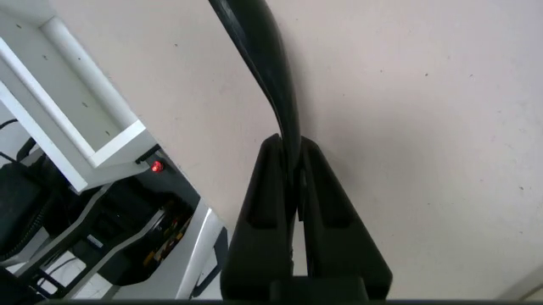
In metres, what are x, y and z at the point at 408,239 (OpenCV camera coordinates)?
(0.061, 0.037, 0.119)

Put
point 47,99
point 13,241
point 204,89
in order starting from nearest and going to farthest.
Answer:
1. point 204,89
2. point 47,99
3. point 13,241

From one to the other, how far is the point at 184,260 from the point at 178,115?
0.682 metres

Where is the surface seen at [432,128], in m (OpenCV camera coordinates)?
(0.068, -0.010, 0.114)

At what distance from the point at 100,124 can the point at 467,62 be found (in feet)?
1.716

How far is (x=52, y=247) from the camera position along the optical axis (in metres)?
0.627

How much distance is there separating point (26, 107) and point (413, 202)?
1.532 ft

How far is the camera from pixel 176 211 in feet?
2.531

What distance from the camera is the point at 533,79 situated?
0.373 ft

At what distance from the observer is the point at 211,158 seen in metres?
0.115

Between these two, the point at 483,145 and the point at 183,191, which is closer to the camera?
the point at 483,145

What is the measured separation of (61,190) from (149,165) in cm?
22.7

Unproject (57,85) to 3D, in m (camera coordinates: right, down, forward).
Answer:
(-0.334, -0.107, 0.434)

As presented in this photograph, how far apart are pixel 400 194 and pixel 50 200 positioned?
0.791 metres

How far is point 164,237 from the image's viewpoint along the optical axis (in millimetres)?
796

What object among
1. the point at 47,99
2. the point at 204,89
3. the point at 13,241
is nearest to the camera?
the point at 204,89

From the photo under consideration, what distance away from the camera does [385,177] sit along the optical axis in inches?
4.62

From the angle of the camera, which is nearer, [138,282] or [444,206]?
[444,206]

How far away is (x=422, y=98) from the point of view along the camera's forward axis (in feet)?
0.371

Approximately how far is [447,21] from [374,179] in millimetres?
71

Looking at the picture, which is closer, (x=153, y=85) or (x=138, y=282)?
(x=153, y=85)

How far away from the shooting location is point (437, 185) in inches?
4.58

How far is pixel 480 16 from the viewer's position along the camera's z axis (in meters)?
0.111
